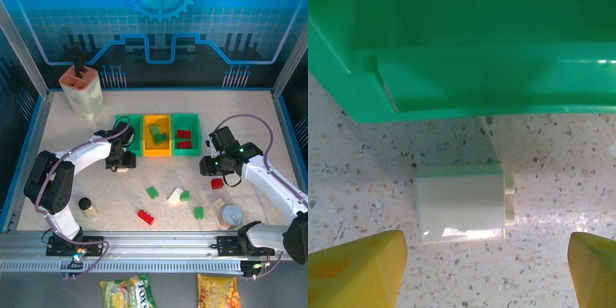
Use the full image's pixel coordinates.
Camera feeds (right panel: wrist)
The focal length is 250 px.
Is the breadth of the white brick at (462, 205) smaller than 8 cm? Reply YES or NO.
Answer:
YES
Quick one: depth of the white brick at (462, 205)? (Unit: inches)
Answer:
4.2 in
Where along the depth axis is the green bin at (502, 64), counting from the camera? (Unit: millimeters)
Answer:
65 mm
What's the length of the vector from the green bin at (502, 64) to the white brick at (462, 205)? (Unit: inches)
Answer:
2.5 in
